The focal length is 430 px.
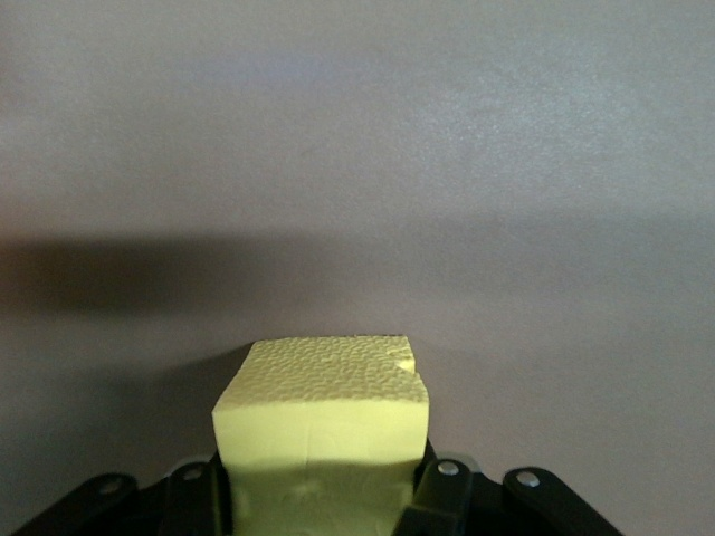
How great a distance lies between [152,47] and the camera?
0.152 meters

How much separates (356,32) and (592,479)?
0.207 m

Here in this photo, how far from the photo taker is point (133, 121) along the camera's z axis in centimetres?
15.5

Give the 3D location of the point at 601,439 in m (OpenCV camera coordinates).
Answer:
(0.104, 0.073, 0.184)

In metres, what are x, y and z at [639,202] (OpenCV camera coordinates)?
(0.109, -0.026, 0.168)

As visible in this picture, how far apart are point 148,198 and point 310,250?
0.207ft

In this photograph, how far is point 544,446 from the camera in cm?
18.3

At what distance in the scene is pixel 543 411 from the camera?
18.0 centimetres

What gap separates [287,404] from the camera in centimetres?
11.2

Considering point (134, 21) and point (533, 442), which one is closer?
point (134, 21)

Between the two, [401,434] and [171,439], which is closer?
[401,434]

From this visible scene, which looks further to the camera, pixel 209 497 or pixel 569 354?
pixel 569 354

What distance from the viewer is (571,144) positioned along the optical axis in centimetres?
16.3

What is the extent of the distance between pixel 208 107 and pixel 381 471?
0.134 metres

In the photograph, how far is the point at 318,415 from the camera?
0.112 m

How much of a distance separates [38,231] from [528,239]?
186 mm

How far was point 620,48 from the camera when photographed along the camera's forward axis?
158mm
